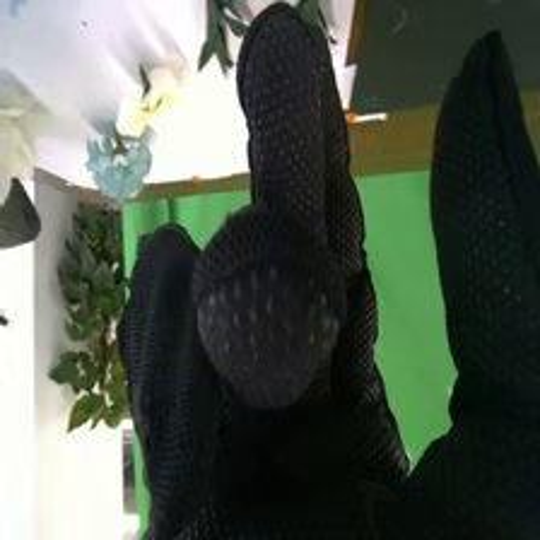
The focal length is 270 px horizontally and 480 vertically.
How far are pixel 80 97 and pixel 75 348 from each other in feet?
9.816

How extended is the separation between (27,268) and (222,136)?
2905 mm

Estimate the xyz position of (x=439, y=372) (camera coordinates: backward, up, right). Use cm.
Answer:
(-112.4, -24.4, 69.5)

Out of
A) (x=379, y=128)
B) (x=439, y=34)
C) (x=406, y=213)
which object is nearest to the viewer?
(x=439, y=34)

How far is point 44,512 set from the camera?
2.324 meters

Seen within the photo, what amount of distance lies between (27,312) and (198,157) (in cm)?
286.0

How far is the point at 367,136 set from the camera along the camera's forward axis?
0.241 meters

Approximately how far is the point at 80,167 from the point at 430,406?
4.136 ft

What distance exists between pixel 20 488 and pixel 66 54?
306.6cm

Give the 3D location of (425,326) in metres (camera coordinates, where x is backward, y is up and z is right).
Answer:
(-1.129, -0.137, 0.637)

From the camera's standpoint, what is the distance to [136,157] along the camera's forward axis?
215 millimetres

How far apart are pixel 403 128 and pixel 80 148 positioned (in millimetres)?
282

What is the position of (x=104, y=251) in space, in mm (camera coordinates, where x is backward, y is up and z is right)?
(-2609, 88, -1619)

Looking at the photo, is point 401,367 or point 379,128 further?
point 401,367

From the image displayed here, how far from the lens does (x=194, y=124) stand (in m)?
0.218

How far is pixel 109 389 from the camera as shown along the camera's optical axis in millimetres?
2649

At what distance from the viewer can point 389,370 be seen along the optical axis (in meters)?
1.133

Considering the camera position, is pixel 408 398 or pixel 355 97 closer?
pixel 355 97

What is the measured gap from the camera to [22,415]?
7.405 feet

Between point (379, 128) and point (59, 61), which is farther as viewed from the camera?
point (379, 128)

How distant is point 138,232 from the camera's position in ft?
4.309

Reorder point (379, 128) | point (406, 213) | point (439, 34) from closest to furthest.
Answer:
point (439, 34)
point (379, 128)
point (406, 213)

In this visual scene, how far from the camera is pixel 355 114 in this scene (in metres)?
0.212
